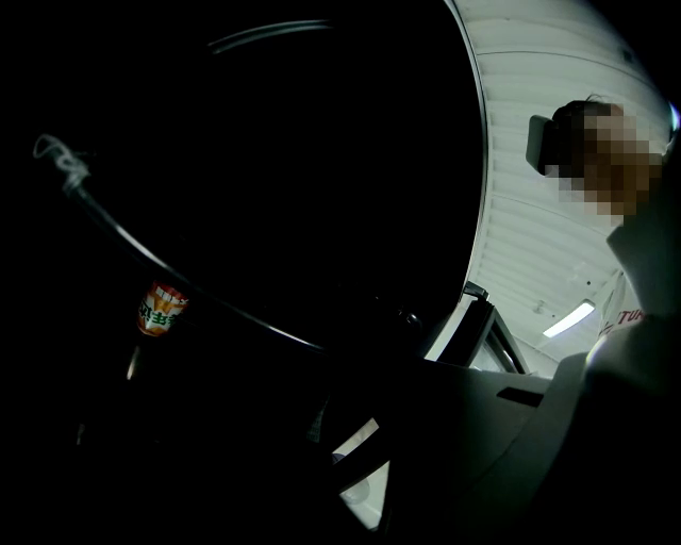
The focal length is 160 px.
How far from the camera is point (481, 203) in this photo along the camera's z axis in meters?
0.098

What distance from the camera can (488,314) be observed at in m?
0.187

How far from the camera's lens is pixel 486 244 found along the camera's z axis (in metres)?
1.855

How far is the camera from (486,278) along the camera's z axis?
7.319 feet

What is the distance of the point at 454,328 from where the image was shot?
0.229 metres

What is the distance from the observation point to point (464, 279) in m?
0.167

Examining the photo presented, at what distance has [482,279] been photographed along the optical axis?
2.315 m

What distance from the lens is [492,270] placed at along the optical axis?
6.722ft
